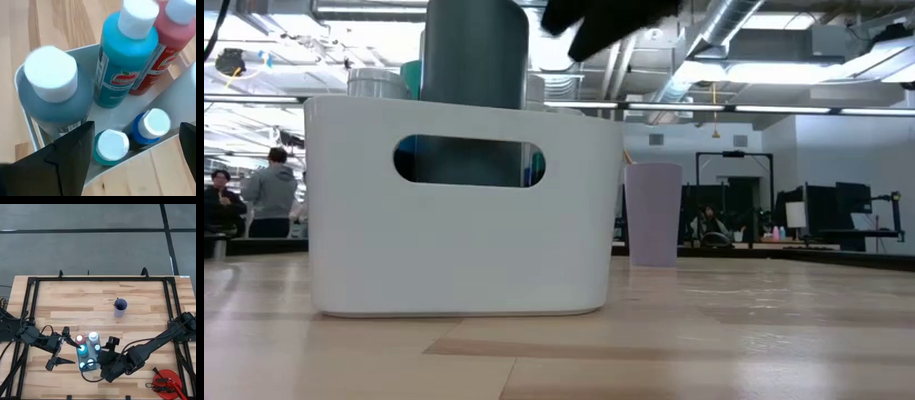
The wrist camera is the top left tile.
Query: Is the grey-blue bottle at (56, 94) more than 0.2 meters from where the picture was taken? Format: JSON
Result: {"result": false}
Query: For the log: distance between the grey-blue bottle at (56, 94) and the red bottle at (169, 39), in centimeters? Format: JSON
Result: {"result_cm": 12.6}
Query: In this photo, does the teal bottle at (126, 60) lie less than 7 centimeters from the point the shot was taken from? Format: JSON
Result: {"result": false}
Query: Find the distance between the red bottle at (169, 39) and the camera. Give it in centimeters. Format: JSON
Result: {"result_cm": 16.8}
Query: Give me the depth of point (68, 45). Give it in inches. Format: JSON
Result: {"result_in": 12.0}
